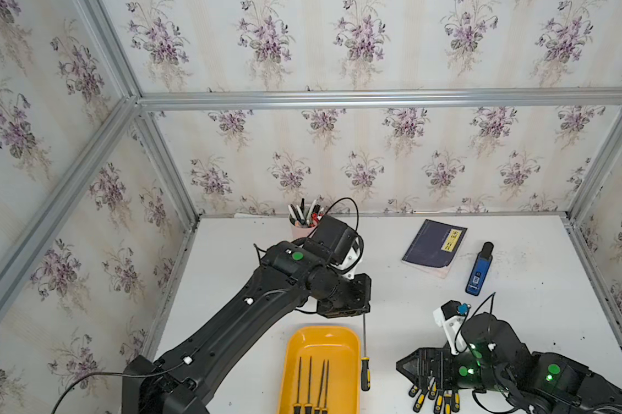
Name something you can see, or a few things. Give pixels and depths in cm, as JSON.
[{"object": "dark blue notebook", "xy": [432, 252], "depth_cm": 112.4}, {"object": "blue black handheld device", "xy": [474, 285], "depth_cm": 103.5}]
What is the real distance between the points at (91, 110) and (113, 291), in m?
0.39
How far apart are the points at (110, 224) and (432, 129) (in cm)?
80.7
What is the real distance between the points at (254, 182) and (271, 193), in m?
0.06
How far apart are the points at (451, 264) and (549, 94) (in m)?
0.48
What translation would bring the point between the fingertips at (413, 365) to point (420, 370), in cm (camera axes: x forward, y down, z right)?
-9.9, -2.1, 0.1
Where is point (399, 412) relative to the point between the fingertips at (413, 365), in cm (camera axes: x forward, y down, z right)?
11.5, 13.2, -1.7
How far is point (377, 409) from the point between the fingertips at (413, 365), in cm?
18.9
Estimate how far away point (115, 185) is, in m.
0.92
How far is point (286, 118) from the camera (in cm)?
103.0
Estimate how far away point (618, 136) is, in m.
1.04
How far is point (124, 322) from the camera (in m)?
0.94
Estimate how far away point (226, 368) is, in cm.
47.3
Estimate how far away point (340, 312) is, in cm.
69.8
